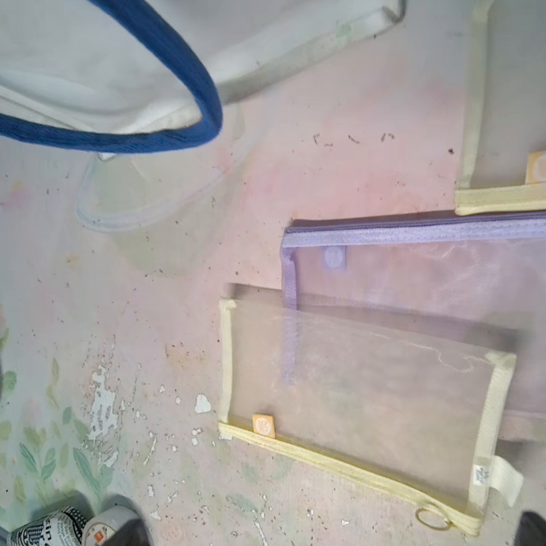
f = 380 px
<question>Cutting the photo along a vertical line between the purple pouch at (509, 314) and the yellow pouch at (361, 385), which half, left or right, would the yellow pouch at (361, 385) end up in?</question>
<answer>left</answer>
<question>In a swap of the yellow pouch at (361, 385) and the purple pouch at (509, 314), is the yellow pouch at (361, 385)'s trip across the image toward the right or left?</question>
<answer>right</answer>
